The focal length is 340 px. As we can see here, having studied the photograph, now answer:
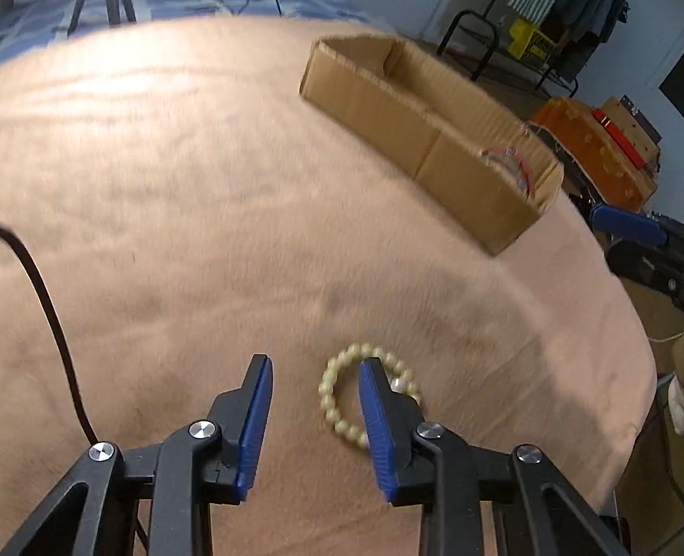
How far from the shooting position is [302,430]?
0.162 m

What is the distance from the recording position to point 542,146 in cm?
32.9

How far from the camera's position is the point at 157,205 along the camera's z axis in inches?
7.76

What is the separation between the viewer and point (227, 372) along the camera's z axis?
16.3 centimetres

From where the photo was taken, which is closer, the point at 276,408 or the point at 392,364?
the point at 276,408

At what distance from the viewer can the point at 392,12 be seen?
157.2cm

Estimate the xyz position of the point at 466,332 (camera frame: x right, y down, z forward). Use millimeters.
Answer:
(90, 38, 230)

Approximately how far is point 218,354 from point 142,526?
0.337 ft

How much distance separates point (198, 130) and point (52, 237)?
0.147 metres

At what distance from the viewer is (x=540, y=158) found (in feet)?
1.106

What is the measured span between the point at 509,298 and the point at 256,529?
25.2cm

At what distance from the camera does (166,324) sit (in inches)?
6.45

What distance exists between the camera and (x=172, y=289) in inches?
6.85

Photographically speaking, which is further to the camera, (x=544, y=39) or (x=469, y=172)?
(x=544, y=39)

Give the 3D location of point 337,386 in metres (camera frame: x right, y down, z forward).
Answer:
(-0.002, 0.059, 0.180)

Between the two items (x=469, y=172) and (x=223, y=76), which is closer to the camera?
(x=469, y=172)

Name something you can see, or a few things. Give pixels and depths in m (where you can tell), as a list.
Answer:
- clothes rack (530, 4)
- cardboard box (426, 125): 0.245 m
- tan cloth (147, 209): 0.194 m
- black cable (44, 295)
- pale bead bracelet (345, 371)

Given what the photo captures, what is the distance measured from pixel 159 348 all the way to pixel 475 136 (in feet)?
1.325
